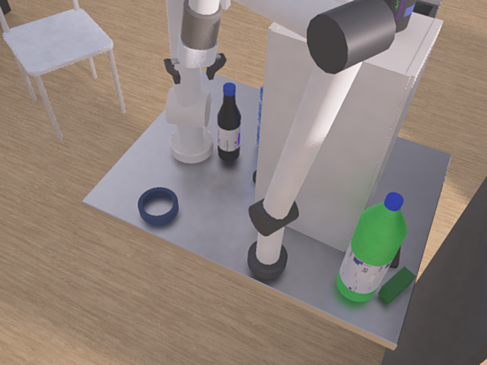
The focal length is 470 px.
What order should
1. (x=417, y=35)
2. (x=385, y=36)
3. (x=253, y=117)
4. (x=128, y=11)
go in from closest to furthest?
(x=385, y=36) → (x=417, y=35) → (x=253, y=117) → (x=128, y=11)

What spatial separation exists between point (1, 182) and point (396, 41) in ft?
7.208

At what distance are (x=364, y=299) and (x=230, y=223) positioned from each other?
351 millimetres

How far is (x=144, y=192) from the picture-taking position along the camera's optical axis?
116.9cm

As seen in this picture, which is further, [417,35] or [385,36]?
[417,35]

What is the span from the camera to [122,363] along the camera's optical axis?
184.2cm

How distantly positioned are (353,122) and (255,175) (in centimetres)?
44.3

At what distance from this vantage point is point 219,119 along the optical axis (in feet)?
3.852

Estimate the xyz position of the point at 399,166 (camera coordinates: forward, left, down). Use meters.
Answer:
(1.282, -0.423, -0.042)

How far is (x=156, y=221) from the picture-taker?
1.128 meters

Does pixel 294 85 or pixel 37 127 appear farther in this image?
pixel 37 127

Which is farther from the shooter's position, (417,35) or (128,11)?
(128,11)

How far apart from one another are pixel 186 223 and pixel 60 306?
1.127m

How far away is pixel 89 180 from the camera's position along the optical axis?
2.413 metres

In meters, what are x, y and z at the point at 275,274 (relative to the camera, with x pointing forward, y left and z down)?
(1.045, -0.071, 0.204)

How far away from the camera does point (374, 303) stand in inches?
40.46

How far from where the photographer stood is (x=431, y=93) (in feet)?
9.630

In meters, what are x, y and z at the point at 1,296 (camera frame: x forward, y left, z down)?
(2.000, 1.020, 0.484)

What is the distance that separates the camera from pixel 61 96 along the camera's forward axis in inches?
110.57

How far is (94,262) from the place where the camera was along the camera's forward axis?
2116 millimetres

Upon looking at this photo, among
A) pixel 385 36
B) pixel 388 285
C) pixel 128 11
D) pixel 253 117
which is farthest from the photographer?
pixel 128 11

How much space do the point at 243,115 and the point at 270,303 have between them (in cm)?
95.6

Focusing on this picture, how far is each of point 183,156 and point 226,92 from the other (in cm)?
22.7
